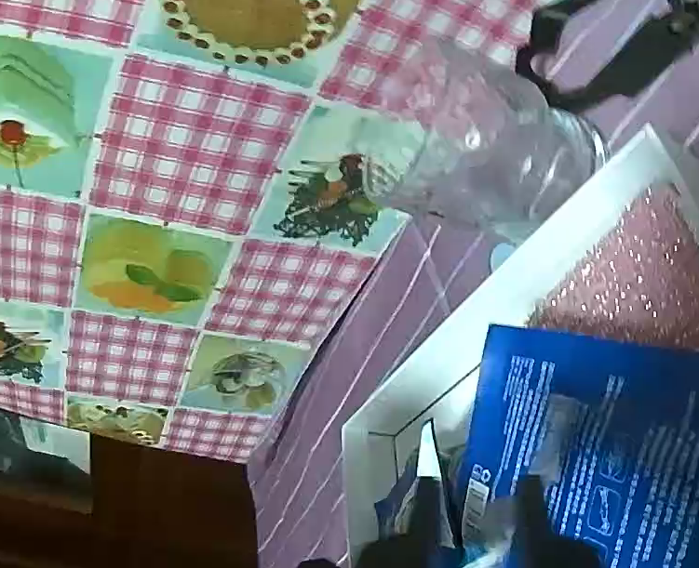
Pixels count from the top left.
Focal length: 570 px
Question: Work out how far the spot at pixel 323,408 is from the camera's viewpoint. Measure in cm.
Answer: That's 52.8 cm.

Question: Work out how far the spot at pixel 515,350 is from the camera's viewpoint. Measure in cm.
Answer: 20.2 cm, roughly.

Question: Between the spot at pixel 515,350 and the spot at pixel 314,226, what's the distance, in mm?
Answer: approx 265 mm

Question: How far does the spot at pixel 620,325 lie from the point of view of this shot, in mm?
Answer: Depth: 192 mm.

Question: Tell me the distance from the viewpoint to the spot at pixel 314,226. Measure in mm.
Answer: The camera is 443 mm from the spot at pixel 314,226.

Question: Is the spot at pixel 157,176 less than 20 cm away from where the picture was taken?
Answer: Nope

